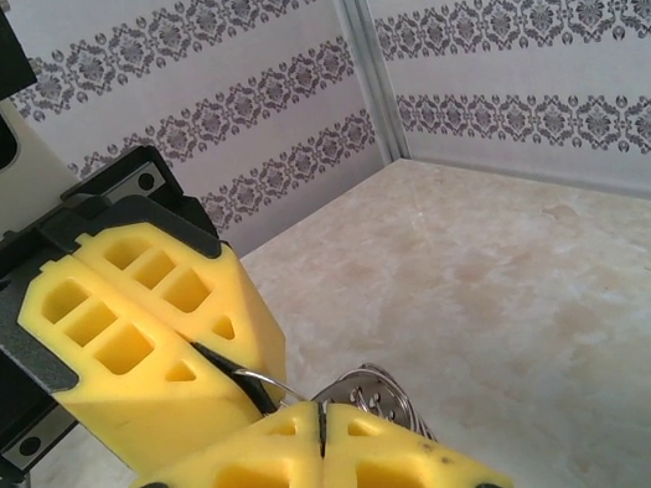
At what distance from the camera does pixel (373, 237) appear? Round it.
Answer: 70 cm
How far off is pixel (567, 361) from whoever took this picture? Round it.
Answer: 41 cm
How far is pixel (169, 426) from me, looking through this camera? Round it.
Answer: 10 cm
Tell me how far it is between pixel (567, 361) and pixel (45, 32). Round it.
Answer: 71 cm
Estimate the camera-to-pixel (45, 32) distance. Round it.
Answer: 62 cm
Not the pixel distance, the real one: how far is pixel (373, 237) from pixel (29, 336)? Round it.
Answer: 60 cm
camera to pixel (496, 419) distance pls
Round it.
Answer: 38 cm
